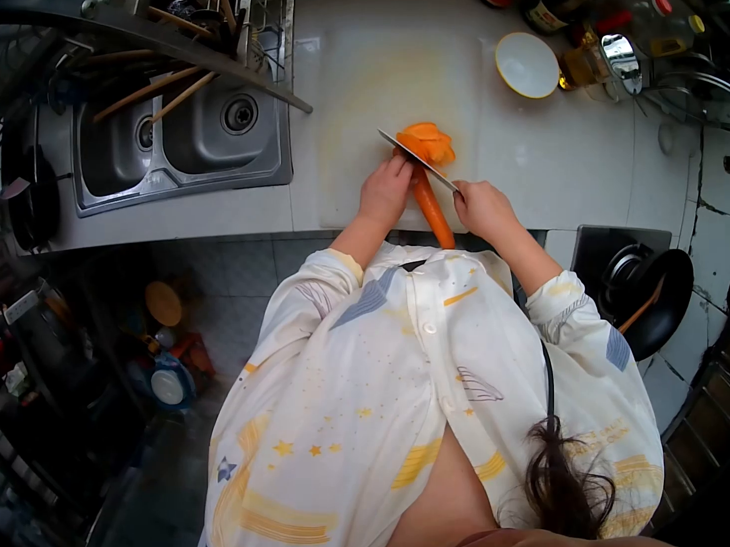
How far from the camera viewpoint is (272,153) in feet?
1.790

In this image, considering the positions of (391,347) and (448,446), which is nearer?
(448,446)

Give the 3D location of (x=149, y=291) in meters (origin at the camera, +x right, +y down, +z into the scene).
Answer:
(-1.083, 0.095, 1.249)

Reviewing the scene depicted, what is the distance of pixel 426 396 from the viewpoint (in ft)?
0.765

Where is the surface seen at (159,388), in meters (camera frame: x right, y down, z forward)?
(-1.077, 0.600, 1.239)

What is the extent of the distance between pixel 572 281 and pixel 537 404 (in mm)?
218

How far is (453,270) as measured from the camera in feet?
1.215

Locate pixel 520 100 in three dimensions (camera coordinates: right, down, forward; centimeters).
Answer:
(29.7, -33.5, 46.5)

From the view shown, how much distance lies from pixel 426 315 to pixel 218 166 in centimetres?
56.4

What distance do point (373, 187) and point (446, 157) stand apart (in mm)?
162

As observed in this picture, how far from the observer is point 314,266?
37.1 centimetres

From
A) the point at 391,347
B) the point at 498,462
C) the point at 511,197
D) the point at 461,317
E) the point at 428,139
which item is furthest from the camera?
the point at 511,197

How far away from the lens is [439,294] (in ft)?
1.131

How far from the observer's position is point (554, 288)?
343 mm

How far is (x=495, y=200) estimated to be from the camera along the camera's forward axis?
400 mm

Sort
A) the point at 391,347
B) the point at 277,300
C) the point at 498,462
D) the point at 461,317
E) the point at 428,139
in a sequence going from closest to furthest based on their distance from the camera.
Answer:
the point at 498,462
the point at 391,347
the point at 461,317
the point at 277,300
the point at 428,139

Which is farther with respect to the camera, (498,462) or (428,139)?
(428,139)

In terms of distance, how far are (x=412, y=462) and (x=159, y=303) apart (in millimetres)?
1496

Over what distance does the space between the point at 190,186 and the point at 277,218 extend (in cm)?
22.4

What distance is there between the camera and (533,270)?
36.6cm

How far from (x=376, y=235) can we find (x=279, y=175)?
25.7 cm

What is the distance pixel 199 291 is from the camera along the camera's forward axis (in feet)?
4.828

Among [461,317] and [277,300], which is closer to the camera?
[461,317]
